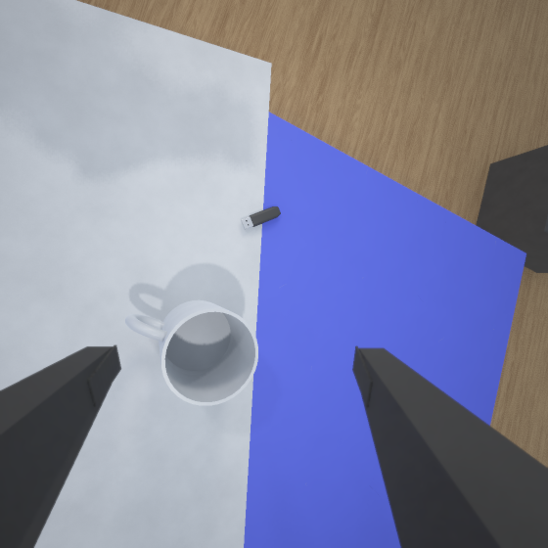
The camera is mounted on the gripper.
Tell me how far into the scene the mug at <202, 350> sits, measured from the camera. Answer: 373mm
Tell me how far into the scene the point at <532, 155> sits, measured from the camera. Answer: 1437mm
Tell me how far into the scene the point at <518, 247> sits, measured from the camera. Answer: 1507mm
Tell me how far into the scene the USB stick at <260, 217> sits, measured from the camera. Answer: 395mm
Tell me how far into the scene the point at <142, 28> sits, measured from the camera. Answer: 355mm
